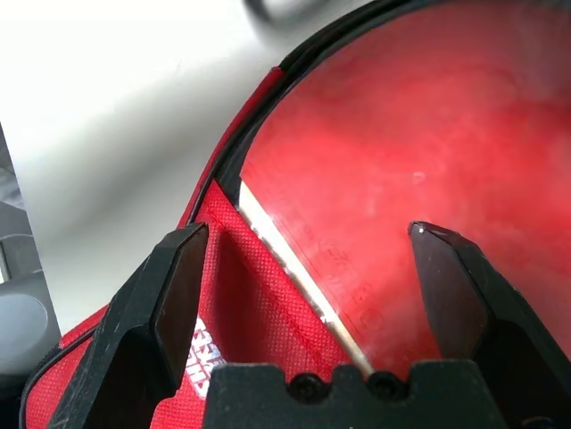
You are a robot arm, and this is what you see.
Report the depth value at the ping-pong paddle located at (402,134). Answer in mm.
132 mm
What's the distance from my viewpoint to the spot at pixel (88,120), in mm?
180 mm
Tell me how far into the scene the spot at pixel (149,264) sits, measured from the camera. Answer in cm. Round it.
9 cm
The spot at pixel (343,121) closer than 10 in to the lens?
yes
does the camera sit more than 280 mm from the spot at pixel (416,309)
no
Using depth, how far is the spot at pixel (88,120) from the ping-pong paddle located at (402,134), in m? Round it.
0.15 m
